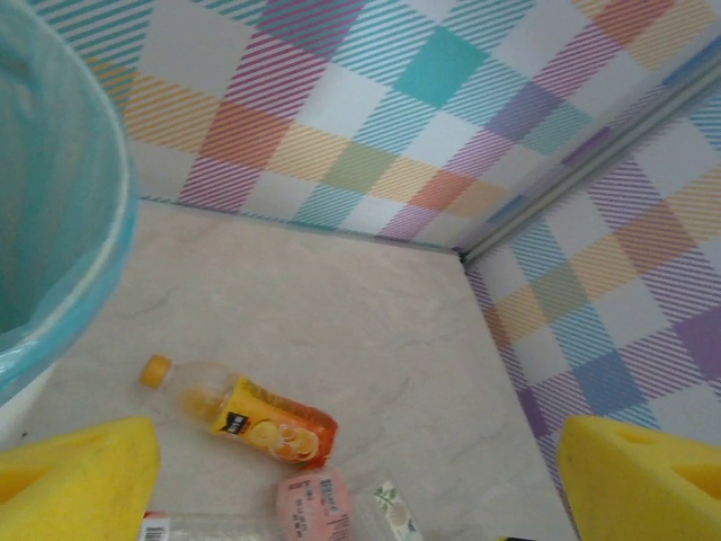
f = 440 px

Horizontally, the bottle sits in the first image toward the left.
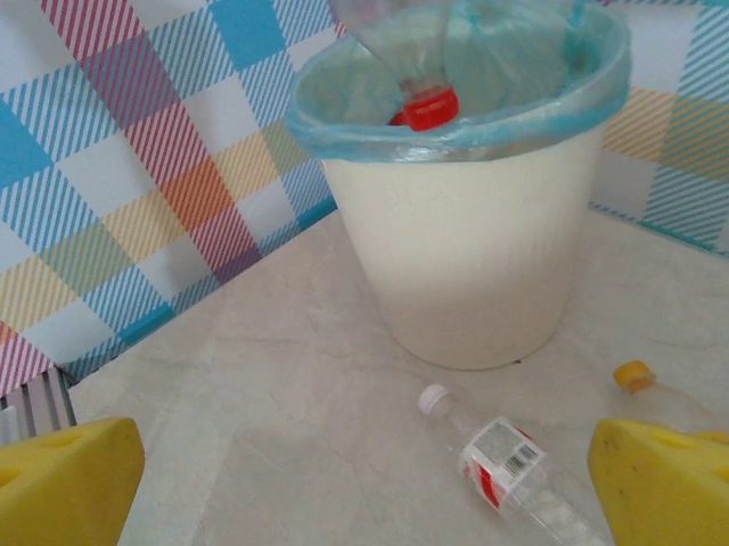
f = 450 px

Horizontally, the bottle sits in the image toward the right.
